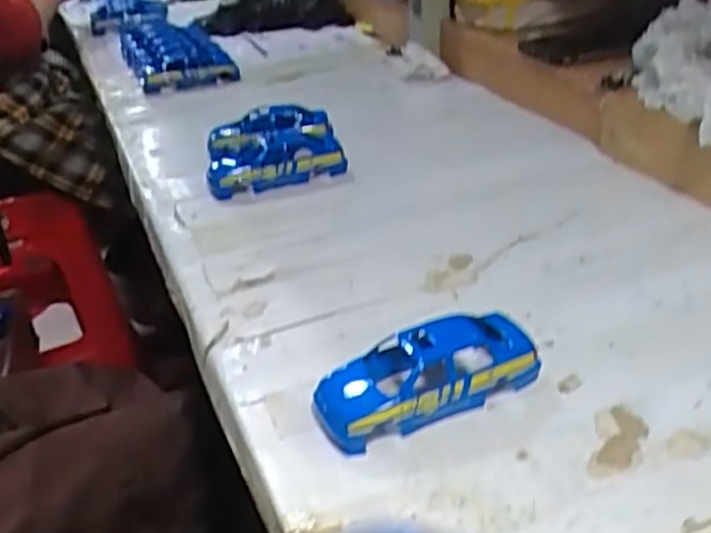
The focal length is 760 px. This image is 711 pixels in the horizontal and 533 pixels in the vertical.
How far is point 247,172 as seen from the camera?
698 millimetres

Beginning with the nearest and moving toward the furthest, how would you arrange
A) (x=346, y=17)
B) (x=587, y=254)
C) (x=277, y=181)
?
(x=587, y=254) → (x=277, y=181) → (x=346, y=17)

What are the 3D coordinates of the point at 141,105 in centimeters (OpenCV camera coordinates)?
(-26.8, -20.1, 96.6)

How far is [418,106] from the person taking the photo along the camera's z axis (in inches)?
31.79

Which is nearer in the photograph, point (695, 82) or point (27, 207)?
point (695, 82)

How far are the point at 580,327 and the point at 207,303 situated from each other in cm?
25.7

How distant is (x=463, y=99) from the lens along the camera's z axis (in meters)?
0.836

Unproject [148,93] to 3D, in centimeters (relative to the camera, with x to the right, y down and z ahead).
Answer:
(-27.0, -22.5, 100.4)

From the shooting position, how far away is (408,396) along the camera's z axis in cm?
40.6

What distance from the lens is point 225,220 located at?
2.166ft

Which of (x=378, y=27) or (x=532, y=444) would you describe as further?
(x=378, y=27)

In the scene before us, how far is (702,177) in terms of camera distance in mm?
602

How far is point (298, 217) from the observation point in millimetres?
653

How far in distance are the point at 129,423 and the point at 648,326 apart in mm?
445

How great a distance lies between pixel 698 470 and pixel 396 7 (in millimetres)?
847

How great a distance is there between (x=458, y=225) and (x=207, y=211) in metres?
0.226

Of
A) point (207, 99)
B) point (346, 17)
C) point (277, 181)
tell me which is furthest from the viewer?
point (346, 17)

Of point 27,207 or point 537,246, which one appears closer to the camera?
point 537,246

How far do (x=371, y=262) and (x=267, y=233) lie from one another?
0.109 meters

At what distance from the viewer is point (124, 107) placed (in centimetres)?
98.2

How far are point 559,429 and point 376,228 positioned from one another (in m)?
0.249

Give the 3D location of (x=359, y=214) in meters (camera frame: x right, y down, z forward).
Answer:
(0.003, -0.043, 0.630)

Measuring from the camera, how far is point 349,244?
59.5 cm
